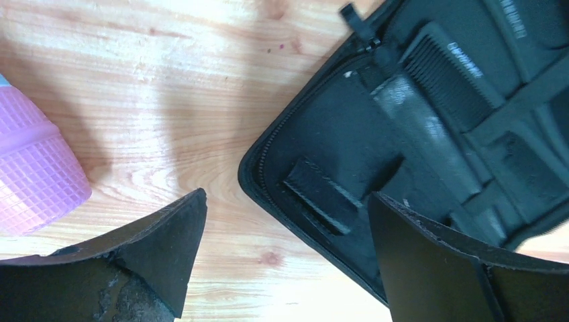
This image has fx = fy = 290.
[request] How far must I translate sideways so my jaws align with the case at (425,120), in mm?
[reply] Should be 88 mm right.
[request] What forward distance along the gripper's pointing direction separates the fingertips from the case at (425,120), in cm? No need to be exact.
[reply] Approximately 6 cm.
